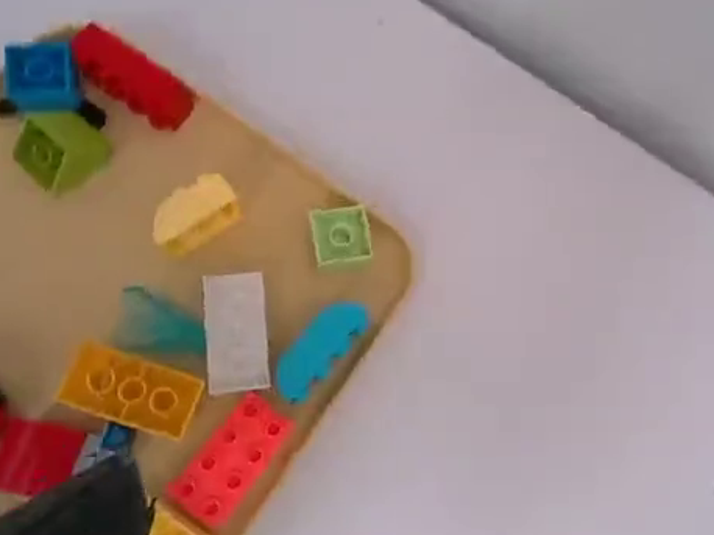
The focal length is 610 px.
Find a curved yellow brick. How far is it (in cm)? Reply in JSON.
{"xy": [197, 214], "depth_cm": 32.5}
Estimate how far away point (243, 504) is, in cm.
32.0
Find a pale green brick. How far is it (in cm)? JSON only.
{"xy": [339, 237], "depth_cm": 35.1}
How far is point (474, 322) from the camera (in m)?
0.377
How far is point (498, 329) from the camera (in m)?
0.379
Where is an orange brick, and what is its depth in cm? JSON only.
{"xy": [131, 389], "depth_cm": 30.4}
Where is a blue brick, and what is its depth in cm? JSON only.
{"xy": [42, 74], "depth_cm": 33.3}
